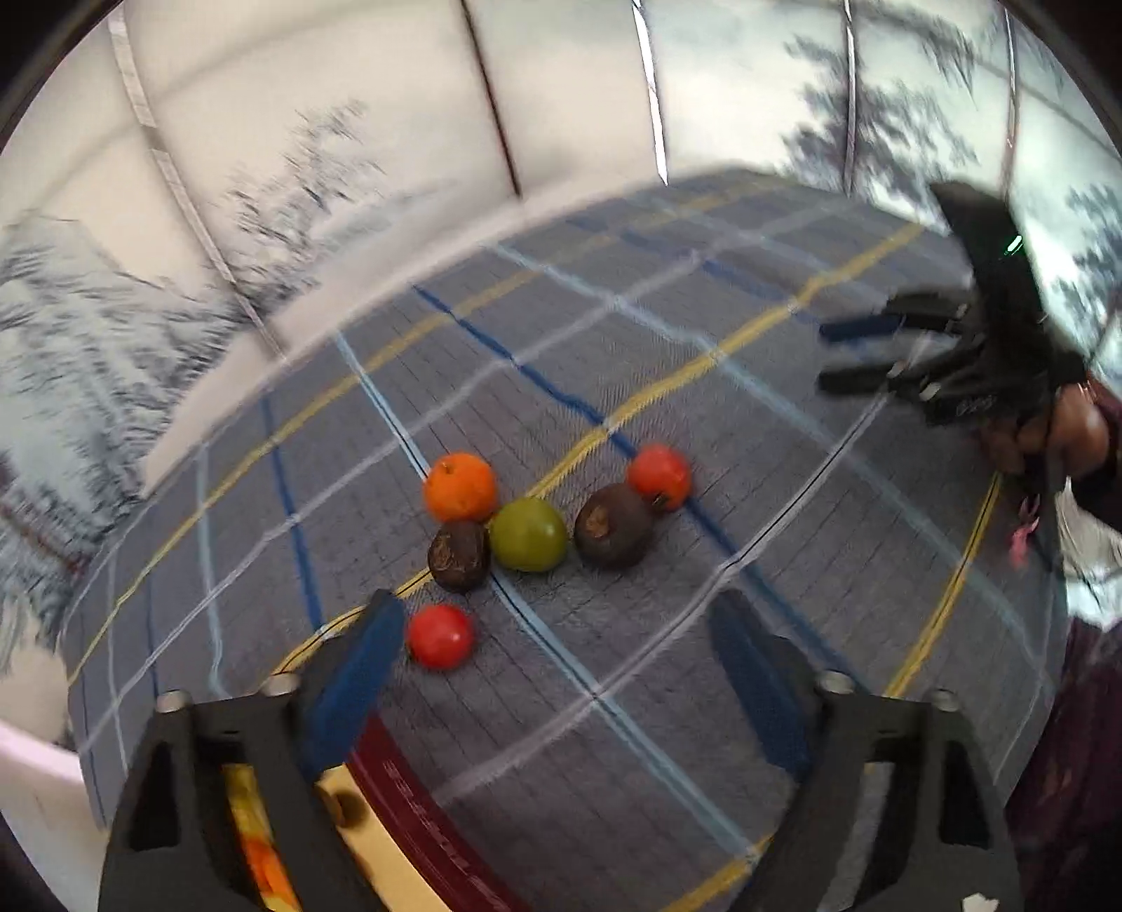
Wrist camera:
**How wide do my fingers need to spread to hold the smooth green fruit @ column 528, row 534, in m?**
0.038 m or so.

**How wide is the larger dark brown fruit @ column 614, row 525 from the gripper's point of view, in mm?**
About 40 mm across.

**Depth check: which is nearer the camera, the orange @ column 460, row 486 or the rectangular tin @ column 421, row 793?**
That would be the rectangular tin.

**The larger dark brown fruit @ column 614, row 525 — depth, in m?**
Somewhere near 0.195 m.

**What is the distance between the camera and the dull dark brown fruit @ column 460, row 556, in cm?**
Roughly 20.6 cm.

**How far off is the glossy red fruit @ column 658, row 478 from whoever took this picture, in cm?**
Depth: 20.7 cm.

